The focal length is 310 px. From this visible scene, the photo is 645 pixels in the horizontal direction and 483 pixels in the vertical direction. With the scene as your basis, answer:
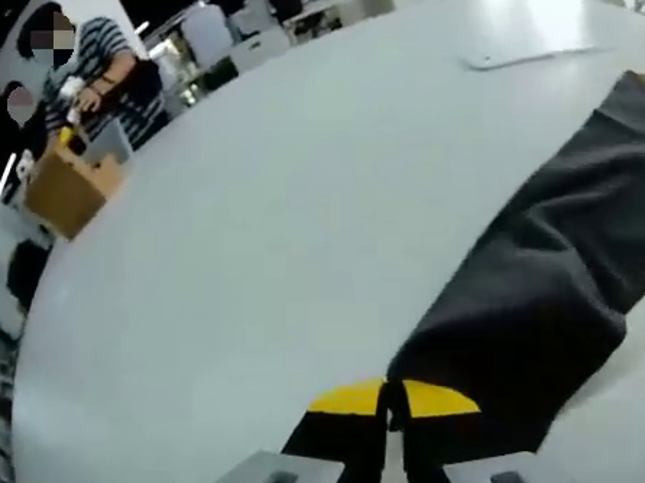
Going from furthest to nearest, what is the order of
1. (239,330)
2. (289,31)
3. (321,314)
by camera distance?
(289,31) → (239,330) → (321,314)

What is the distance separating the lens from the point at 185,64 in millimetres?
1849

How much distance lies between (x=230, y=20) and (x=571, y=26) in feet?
6.793

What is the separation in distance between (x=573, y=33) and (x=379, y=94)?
38.7 cm

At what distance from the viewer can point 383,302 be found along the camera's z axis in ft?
0.588

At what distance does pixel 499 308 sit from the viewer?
120 millimetres

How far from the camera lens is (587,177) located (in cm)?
15.4

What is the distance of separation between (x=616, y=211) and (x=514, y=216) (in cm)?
7.7

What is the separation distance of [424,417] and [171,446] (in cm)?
22.2

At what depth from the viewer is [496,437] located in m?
0.057

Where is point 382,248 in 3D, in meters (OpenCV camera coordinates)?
(0.040, 0.004, 0.204)

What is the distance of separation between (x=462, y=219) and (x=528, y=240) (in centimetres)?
4.9

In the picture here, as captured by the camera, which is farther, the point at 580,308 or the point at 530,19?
the point at 530,19

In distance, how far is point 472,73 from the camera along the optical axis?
1.012 feet

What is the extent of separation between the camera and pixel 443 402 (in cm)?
7.9

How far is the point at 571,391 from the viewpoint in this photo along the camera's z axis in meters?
0.097

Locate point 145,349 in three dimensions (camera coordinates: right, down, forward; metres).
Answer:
(-0.190, 0.105, 0.266)

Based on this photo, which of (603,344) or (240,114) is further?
(240,114)

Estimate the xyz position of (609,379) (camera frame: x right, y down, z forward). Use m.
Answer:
(0.135, 0.069, 0.088)

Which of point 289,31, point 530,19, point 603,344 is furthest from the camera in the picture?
point 289,31

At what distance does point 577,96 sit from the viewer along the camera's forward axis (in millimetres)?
210

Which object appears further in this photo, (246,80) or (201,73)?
(201,73)

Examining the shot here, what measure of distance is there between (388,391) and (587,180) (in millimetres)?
198
